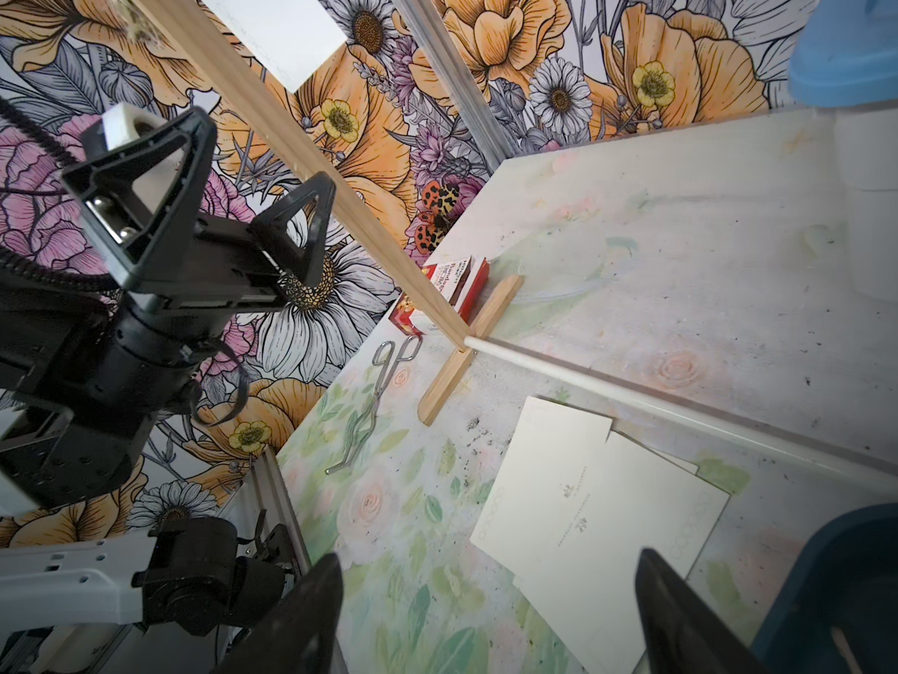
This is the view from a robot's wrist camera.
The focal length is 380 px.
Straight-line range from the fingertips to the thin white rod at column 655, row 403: 24.3 centimeters.
